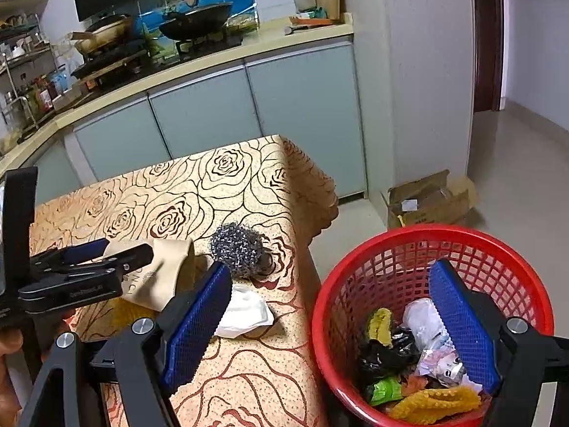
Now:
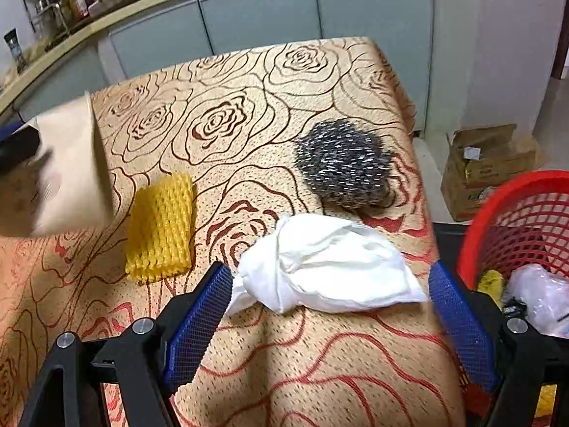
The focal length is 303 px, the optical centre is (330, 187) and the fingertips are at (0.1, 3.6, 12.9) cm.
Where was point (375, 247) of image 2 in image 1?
[249, 298]
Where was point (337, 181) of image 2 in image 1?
[230, 263]
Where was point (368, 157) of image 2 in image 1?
[244, 247]
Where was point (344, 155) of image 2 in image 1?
[232, 247]
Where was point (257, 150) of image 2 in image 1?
[193, 244]
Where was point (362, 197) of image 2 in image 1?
[246, 270]
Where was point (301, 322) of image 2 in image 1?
[218, 345]
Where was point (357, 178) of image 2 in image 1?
[240, 260]
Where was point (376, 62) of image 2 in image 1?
[280, 160]
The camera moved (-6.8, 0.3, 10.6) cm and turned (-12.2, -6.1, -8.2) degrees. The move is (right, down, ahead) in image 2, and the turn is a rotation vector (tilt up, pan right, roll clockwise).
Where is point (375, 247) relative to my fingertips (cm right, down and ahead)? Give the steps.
Match in image 1: (249, 298)
Lens distortion: too large to triangulate
Estimated depth ≈ 13.5 cm
Right of the camera = (x - centre x) · depth / focal length = (375 - 330) · 13.5 / 303 = 2.0 cm
Down from the camera = (y - centre y) · depth / focal length = (247 - 187) · 13.5 / 303 = 2.7 cm
Offset = (right, down, depth) - fingertips = (2.0, 2.7, 13.5) - (0.1, 3.6, 12.9) = (1.9, -0.9, 0.6) cm
Is that point where the fingertips would close? maybe
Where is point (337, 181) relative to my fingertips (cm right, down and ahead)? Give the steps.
Match in image 1: (230, 263)
Lens distortion: too large to triangulate
Estimated depth ≈ 15.9 cm
Right of the camera = (x - centre x) · depth / focal length = (337 - 330) · 15.9 / 303 = 0.4 cm
Down from the camera = (y - centre y) · depth / focal length = (181 - 187) · 15.9 / 303 = -0.3 cm
Offset = (right, down, depth) - fingertips = (0.4, -0.3, 15.9) - (0.1, 3.6, 12.9) = (0.3, -3.9, 3.0) cm
Is that point where the fingertips would close? no
